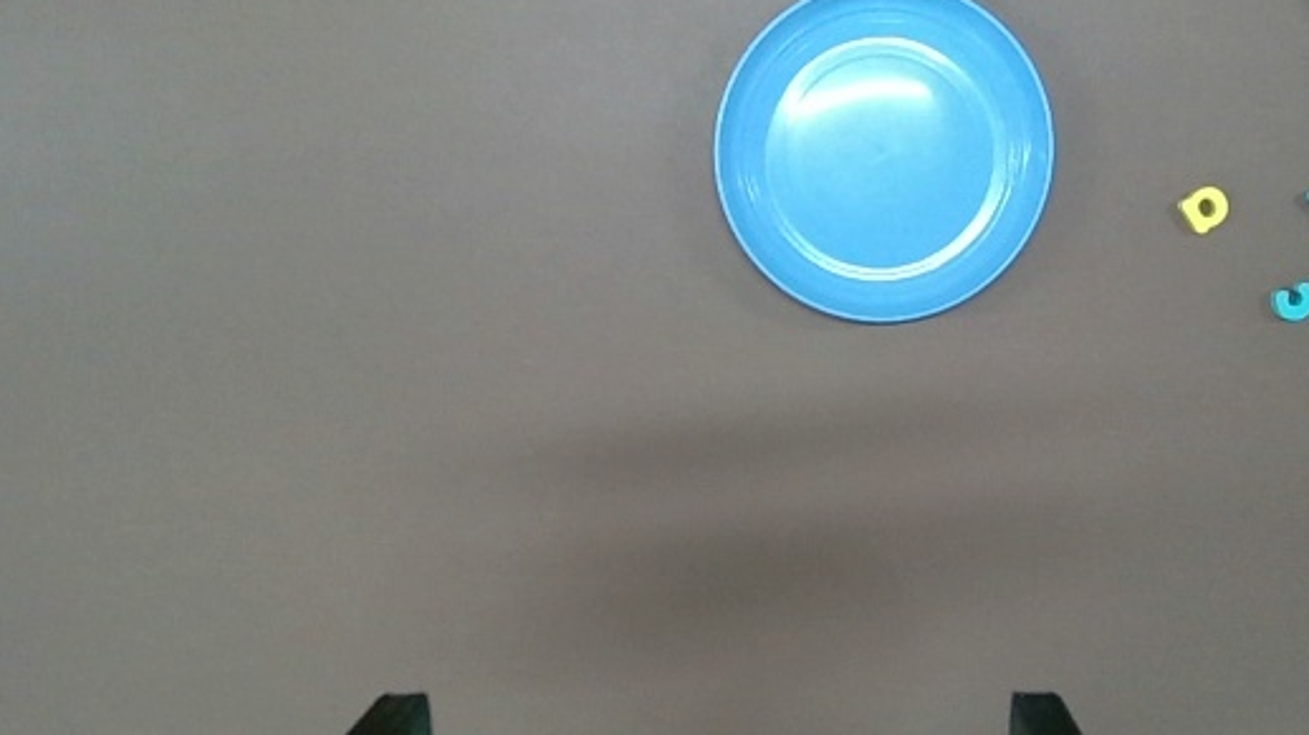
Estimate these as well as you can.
Tell me if the blue plate would slide into a 10 centimetres opening without touching the sides. Answer in JSON.
=> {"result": false}
How far does the camera sit from the blue plate (centimeters)? Answer in JSON.
=> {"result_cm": 58.2}
